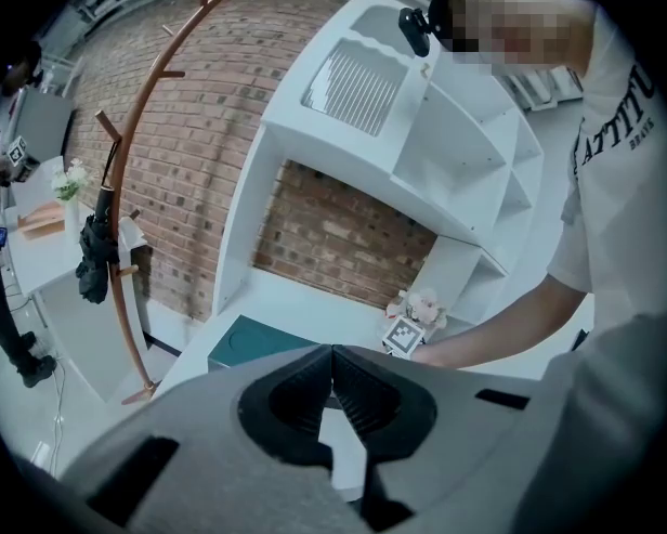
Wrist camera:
the depth at the box seen at (253, 341) in inches? Answer in JSON.

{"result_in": 12.8}

Which one is closer to the lens, pixel (406, 356) or pixel (449, 142), in this image? Answer in JSON.

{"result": "pixel (406, 356)"}

As seen in the photo, which lies farther from the camera: pixel (203, 198) or pixel (370, 137)? Answer in JSON.

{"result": "pixel (203, 198)"}

Need depth of pixel (329, 203) from the camera. Use inches. Answer in JSON.

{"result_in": 24.6}

